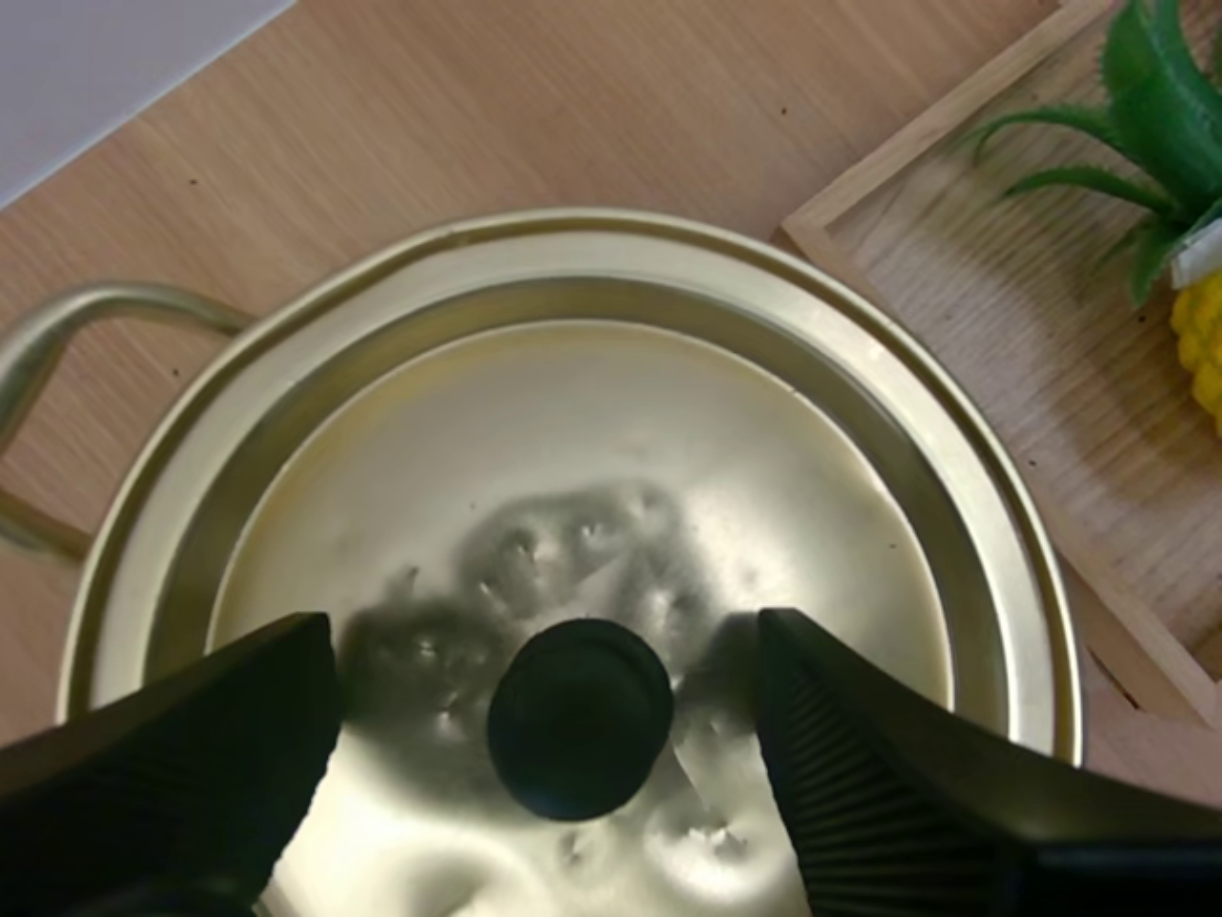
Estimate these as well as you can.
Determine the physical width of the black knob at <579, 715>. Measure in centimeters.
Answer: 2.5 cm
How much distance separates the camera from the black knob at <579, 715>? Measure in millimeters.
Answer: Depth: 99 mm.
